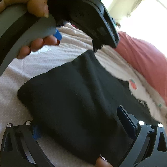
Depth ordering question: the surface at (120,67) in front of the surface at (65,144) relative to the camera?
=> No
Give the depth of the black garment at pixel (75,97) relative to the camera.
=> 105 millimetres
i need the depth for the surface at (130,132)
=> 65 millimetres
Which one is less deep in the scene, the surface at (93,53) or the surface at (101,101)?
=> The surface at (101,101)
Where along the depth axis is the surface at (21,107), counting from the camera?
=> 76 millimetres
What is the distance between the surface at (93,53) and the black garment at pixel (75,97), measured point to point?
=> 149 millimetres
